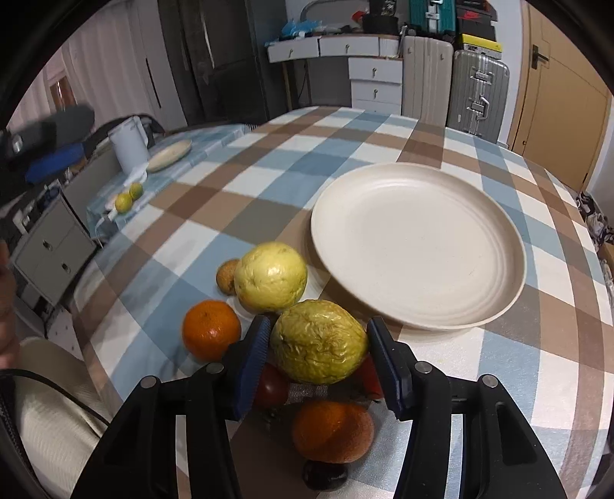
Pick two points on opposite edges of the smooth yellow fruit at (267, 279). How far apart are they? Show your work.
Actual size ≈ 5.0 cm
Edges: (236, 297), (303, 259)
Size in pixels = sqrt((303 - 236)^2 + (297 - 259)^2) = 77 px
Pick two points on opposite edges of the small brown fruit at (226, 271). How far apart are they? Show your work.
Actual size ≈ 2.7 cm
Edges: (224, 294), (228, 259)
Size in pixels = sqrt((228 - 224)^2 + (294 - 259)^2) = 35 px
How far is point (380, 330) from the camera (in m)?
0.099
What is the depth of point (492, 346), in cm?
13.4
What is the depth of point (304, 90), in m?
1.755
